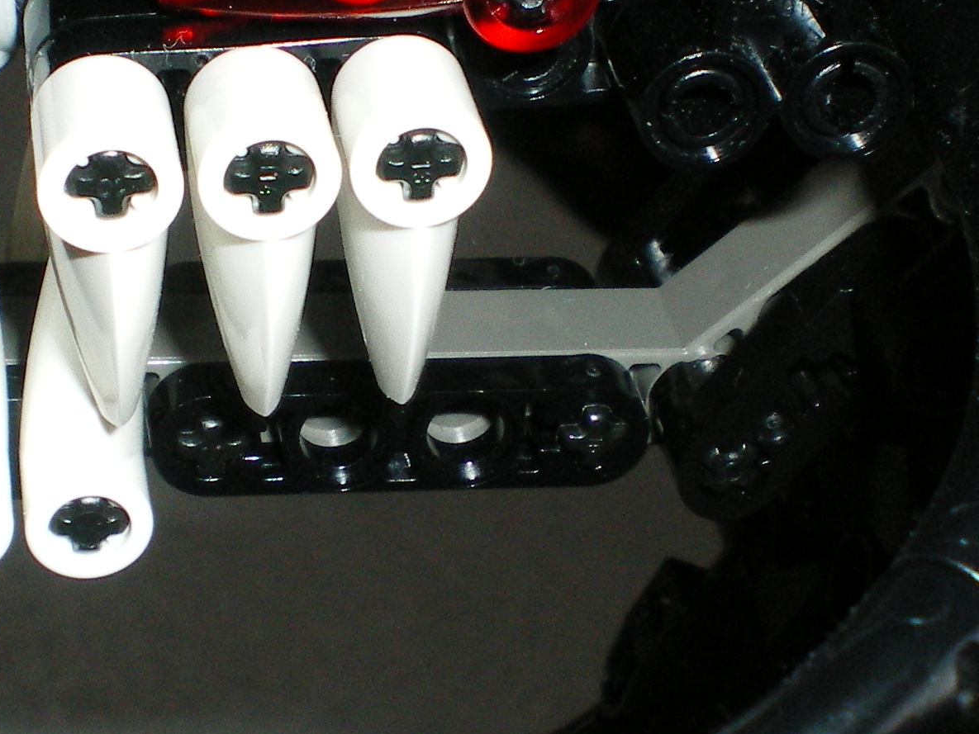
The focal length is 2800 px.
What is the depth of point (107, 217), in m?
0.145
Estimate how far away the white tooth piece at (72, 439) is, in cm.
16.2
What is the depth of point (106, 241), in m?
0.145
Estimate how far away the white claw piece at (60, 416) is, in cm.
16.2
